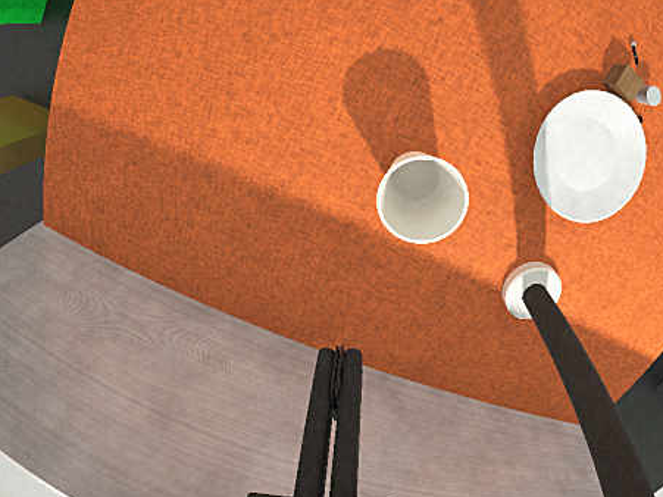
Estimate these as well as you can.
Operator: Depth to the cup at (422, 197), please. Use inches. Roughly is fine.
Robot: roughly 18 in
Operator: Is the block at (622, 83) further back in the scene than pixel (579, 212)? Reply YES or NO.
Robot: NO
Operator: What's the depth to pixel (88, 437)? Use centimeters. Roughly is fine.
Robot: roughly 31 cm
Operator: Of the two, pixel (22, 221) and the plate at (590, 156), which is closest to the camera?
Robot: the plate at (590, 156)
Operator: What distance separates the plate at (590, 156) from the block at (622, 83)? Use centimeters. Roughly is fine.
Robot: roughly 11 cm
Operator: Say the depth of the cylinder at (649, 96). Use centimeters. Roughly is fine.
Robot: roughly 31 cm
